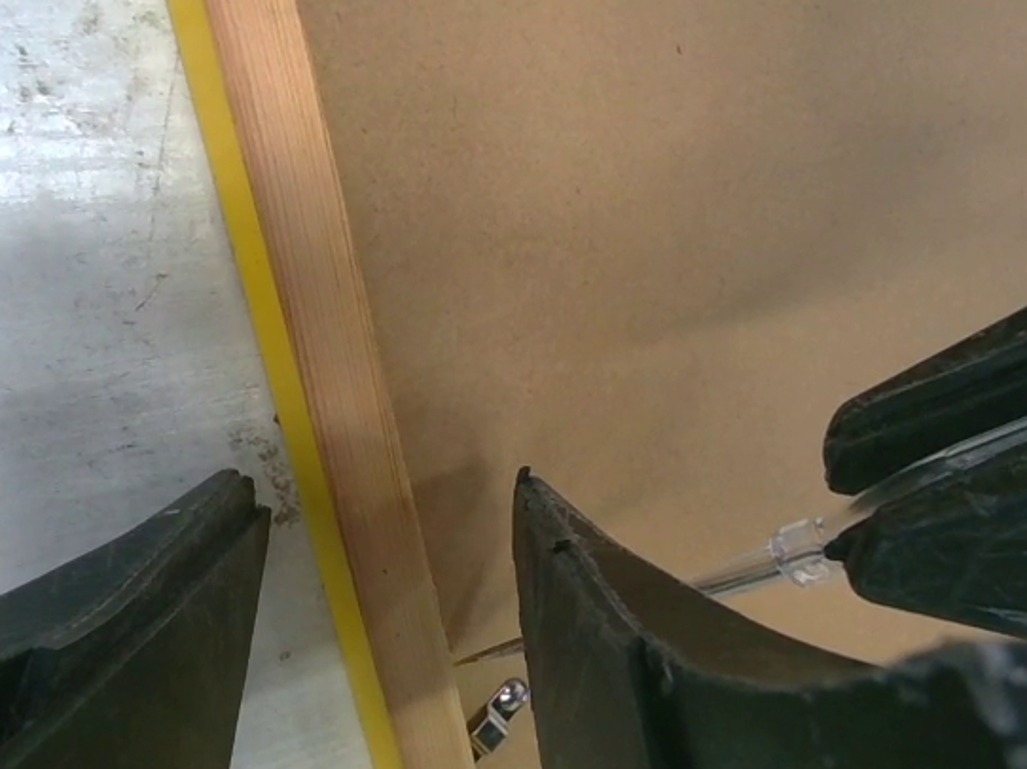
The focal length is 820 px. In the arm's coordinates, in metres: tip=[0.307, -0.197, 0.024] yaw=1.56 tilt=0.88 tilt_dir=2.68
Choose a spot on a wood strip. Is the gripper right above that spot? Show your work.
Wood strip: pixel (266, 16)
Spot straight below the gripper: (372, 484)
Offset right in the picture ≈ -0.020 m
Offset up in the picture ≈ 0.081 m
Picture right, in the arm's axes = (cos(yaw), sin(yaw)) = (cos(1.56), sin(1.56)) = (0.011, 1.000)
Picture up, in the arm's axes = (-sin(yaw), cos(yaw)) = (-1.000, 0.011)
Move = offset right · picture right + offset up · picture up = -0.020 · (0.011, 1.000) + 0.081 · (-1.000, 0.011) = (-0.081, -0.019) m
Goal = tip + move = (0.307, -0.197) + (-0.081, -0.019) = (0.226, -0.216) m
Length of the move = √((-0.081)² + (-0.019)²) = 0.083 m
Lined up (within 0.02 m)? 0.083 ≥ 0.02, so no
